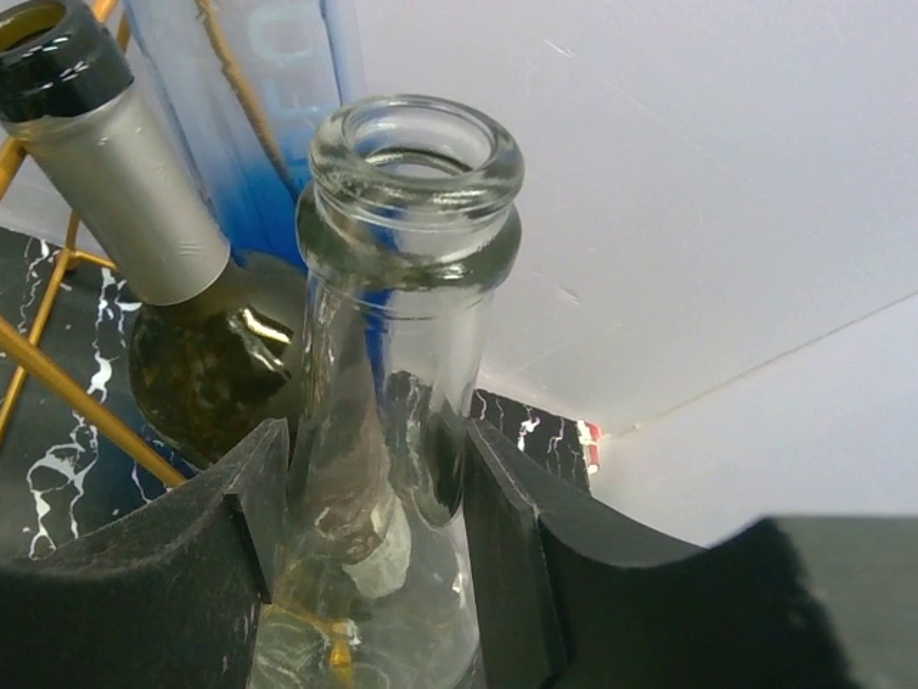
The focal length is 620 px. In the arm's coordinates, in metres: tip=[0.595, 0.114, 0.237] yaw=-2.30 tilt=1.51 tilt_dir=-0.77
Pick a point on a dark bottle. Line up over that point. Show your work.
Dark bottle: at (215, 343)
Where the gripper would land: (152, 616)
Gap right in the picture: about -0.034 m, after correcting for the viewing angle (in raw pixels, the point is right of the landing spot)
Gap up in the picture: about 0.033 m
Picture right, in the arm's axes = (cos(yaw), sin(yaw)) = (cos(-2.30), sin(-2.30)) = (-0.666, -0.746)
Picture up, in the arm's axes = (-sin(yaw), cos(yaw)) = (0.746, -0.666)
Move = gap right * picture right + gap up * picture up = -0.034 * (-0.666, -0.746) + 0.033 * (0.746, -0.666) = (0.047, 0.003) m
New position = tip + move = (0.595, 0.114) + (0.047, 0.003) = (0.642, 0.117) m
Length of the move = sqrt(0.047^2 + 0.003^2) = 0.047 m
Already lined up (within 0.02 m)? 0.047 >= 0.02, so no
